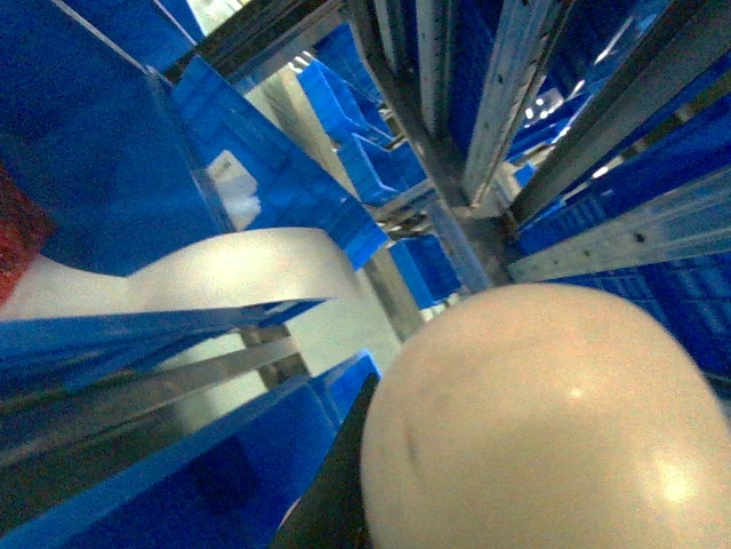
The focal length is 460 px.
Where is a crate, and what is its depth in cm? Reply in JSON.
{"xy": [298, 193], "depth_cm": 61.0}
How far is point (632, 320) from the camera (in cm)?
7.6
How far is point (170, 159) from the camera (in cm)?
57.0
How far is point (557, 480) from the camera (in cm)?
6.5
